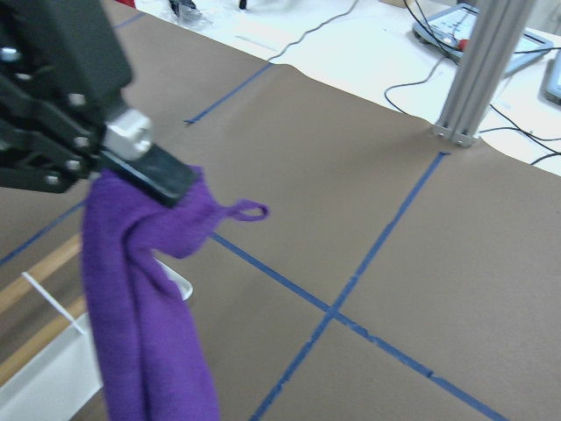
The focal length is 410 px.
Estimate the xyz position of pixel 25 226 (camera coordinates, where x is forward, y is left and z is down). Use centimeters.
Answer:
(59.1, 37.4, 2.6)

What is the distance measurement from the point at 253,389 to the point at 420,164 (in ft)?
1.398

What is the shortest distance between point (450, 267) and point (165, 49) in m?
0.737

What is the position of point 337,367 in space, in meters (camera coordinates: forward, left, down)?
(0.455, -0.062, 0.178)

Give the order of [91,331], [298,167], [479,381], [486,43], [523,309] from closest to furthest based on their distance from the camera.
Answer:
[91,331] < [479,381] < [523,309] < [486,43] < [298,167]

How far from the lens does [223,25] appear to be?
1.145 metres

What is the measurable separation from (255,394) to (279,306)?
105 mm

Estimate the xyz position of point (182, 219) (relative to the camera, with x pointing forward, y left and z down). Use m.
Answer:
(0.216, 0.053, 0.006)

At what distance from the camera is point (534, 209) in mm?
590

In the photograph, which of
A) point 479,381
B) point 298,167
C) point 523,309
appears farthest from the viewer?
point 298,167

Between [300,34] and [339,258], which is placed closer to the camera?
[339,258]

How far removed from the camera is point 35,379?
0.451 m

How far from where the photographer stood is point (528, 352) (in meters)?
0.461

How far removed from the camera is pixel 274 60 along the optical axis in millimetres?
1046

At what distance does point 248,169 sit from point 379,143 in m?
0.226

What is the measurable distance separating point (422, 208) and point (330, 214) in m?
0.136

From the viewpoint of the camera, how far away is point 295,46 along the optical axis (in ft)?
3.561

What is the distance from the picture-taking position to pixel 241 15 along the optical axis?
3.923 ft

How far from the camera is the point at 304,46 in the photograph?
3.559ft

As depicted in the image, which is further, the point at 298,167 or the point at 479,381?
the point at 298,167

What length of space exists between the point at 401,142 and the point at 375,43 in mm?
523

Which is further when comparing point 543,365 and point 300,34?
point 300,34

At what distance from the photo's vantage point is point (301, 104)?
29.86 inches
